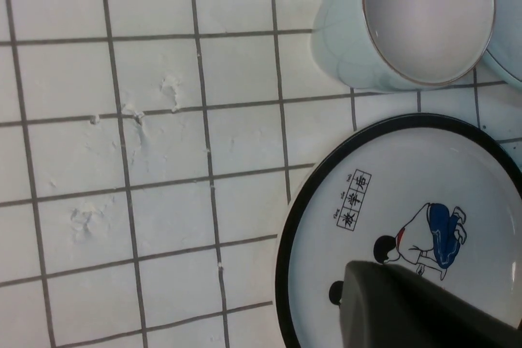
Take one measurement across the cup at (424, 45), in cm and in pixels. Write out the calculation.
Real span: about 8.6 cm
Edge pixels: (311, 45), (486, 45)
Span in pixels = 486 - 311 = 175 px
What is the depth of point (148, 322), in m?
0.244
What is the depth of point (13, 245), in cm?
22.4
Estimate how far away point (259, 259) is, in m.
0.259
